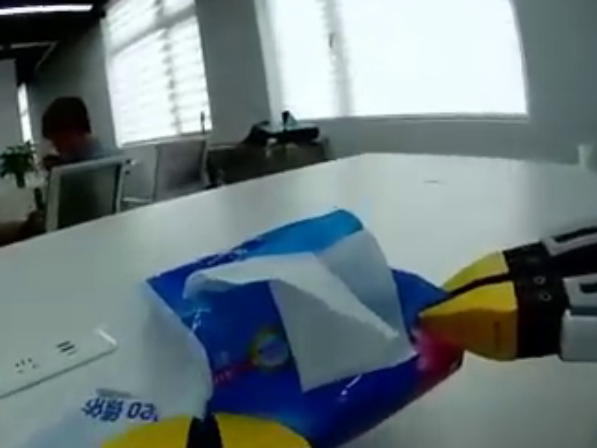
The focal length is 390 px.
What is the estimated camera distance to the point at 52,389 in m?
0.234

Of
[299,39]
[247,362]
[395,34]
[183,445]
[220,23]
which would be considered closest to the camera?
[183,445]

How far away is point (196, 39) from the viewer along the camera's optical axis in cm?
308.8

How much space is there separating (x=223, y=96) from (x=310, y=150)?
1.052 m

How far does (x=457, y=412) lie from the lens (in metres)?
0.211

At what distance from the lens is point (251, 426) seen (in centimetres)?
10.0

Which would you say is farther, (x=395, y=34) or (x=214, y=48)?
(x=214, y=48)

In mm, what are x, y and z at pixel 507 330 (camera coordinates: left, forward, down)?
(-86, 136, 41)

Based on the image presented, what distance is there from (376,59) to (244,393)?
240.2cm

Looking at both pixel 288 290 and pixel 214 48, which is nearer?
pixel 288 290

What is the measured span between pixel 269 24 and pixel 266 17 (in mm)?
68

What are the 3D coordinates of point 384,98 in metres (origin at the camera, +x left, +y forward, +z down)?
(-0.545, 2.257, -0.752)

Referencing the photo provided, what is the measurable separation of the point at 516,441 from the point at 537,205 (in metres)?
0.647

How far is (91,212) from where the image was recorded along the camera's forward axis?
156.3 cm

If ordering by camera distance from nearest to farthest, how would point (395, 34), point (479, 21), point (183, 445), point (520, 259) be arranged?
1. point (183, 445)
2. point (520, 259)
3. point (479, 21)
4. point (395, 34)

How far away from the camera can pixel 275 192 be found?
1013mm

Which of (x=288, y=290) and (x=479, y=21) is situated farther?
(x=479, y=21)

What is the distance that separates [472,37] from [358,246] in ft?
7.055

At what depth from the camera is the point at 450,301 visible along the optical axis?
0.536 ft

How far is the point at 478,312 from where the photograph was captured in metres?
0.146

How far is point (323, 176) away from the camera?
124.4 centimetres

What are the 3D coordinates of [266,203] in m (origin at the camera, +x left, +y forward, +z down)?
(0.073, 0.879, -0.046)

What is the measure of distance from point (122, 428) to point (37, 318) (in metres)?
0.255
